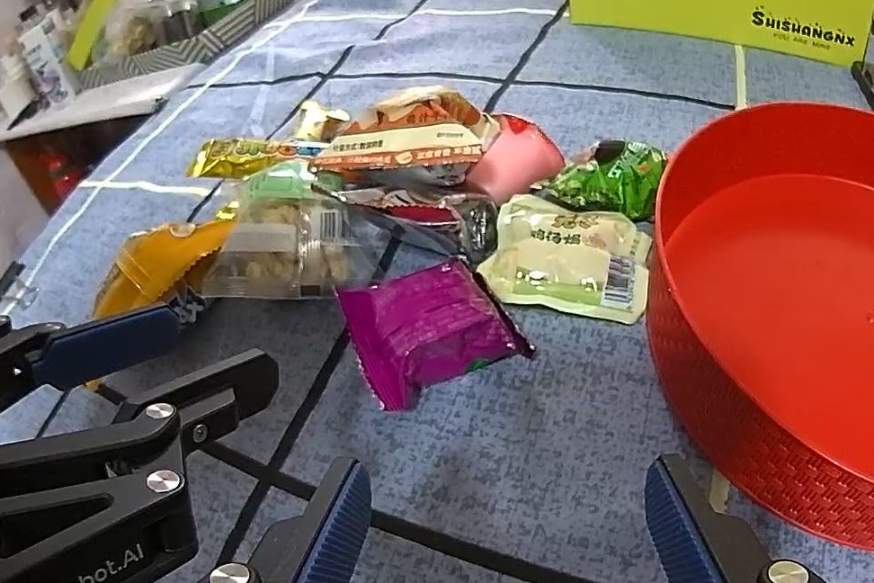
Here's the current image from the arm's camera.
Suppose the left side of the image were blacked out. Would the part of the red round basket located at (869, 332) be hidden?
No.
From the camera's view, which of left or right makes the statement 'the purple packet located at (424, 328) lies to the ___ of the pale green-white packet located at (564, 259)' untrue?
Right.
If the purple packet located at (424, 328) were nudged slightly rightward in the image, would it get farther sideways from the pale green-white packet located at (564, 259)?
No.
